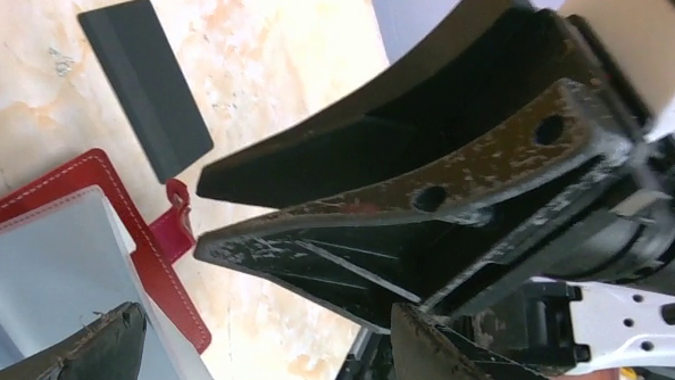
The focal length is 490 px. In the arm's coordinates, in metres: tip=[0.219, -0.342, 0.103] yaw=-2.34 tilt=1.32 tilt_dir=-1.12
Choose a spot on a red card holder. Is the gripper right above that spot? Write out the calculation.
Red card holder: pixel (163, 239)
Going straight down, the gripper lands at: (86, 335)
Gap right in the image ≈ 0.033 m
Gap up in the image ≈ 0.049 m
Image right, in the arm's axes = (cos(yaw), sin(yaw)) = (cos(-2.34), sin(-2.34)) = (-0.696, -0.718)
Image up, in the arm's axes = (-sin(yaw), cos(yaw)) = (0.718, -0.696)
Move = gap right × image right + gap up × image up = 0.033 × (-0.696, -0.718) + 0.049 × (0.718, -0.696) = (0.012, -0.058) m
Goal = tip + move = (0.219, -0.342) + (0.012, -0.058) = (0.231, -0.400) m
Length of the move = √(0.012² + (-0.058)²) = 0.059 m
Lined up (within 0.02 m)? 0.059 ≥ 0.02, so no
